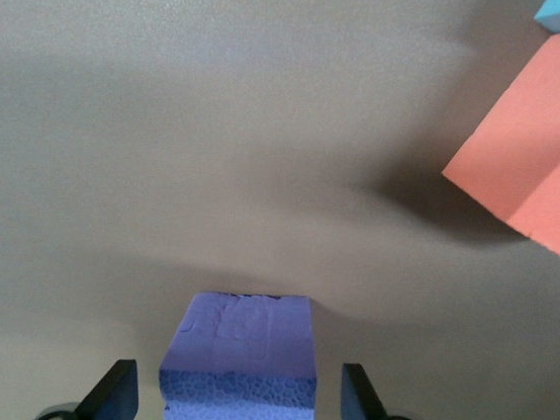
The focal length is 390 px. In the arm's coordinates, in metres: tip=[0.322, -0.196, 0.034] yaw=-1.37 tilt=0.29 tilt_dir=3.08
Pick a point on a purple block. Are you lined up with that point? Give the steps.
Purple block: pixel (239, 340)
Where the gripper would land: (239, 386)
Error right in the picture ≈ 0.000 m
Error up in the picture ≈ 0.018 m
Picture right, in the arm's axes = (cos(yaw), sin(yaw)) = (cos(-1.37), sin(-1.37)) = (0.199, -0.980)
Picture up, in the arm's axes = (-sin(yaw), cos(yaw)) = (0.980, 0.199)
Move = error right × picture right + error up × picture up = 0.000 × (0.199, -0.980) + 0.018 × (0.980, 0.199) = (0.018, 0.004) m
Goal = tip + move = (0.322, -0.196) + (0.018, 0.004) = (0.340, -0.192) m
Distance to move = √(0.018² + 0.004²) = 0.018 m
Lined up (within 0.02 m)? 0.018 < 0.02, so yes
